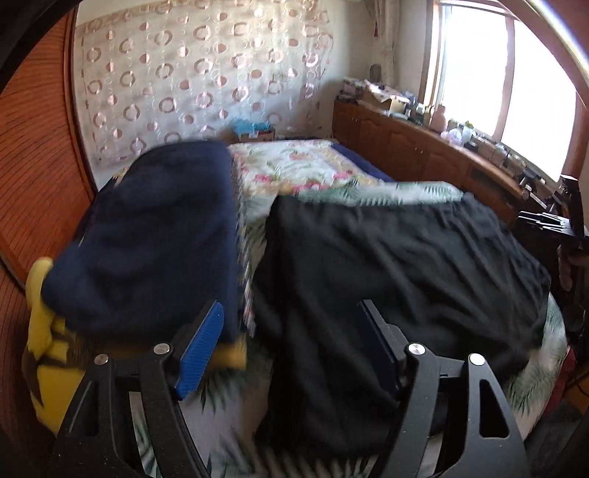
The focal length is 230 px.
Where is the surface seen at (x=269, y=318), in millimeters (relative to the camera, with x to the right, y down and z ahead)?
(-17, 62, 188)

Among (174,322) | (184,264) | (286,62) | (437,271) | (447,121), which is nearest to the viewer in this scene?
(174,322)

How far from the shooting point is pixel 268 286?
210 mm

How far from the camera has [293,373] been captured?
0.500ft

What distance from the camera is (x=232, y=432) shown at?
0.123m

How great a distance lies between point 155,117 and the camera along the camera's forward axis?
4.439 ft

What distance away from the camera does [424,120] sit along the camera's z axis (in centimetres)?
134.0

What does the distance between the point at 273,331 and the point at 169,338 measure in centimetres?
8.9

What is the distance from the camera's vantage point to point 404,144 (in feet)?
4.379

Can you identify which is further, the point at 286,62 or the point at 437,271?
the point at 286,62

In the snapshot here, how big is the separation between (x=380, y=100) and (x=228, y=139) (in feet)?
4.213

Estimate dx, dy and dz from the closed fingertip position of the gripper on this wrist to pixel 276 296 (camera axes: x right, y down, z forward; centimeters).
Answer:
(-1.1, 1.1, 7.3)

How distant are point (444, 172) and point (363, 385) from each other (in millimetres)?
1442

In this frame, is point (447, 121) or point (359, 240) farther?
point (447, 121)

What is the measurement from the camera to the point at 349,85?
1614 mm

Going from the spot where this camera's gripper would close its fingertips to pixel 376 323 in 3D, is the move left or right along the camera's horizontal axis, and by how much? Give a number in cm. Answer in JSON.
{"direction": "right", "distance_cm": 3.7}

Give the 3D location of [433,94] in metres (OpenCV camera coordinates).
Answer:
(1.210, -1.279, 1.288)

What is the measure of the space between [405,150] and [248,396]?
1672mm

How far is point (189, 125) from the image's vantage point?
5.015ft

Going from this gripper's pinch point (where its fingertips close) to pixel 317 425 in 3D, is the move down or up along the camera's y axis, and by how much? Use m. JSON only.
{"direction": "down", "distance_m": 0.085}

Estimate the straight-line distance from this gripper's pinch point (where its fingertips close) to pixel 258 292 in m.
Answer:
0.081

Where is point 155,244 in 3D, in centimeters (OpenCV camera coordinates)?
(-10.5, -0.2, 15.6)

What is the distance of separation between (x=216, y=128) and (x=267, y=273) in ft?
6.047

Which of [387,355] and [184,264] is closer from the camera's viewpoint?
[387,355]

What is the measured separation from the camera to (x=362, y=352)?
0.159 m

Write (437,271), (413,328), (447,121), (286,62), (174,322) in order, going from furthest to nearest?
1. (286,62)
2. (447,121)
3. (437,271)
4. (413,328)
5. (174,322)

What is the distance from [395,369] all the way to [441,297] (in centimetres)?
18.8
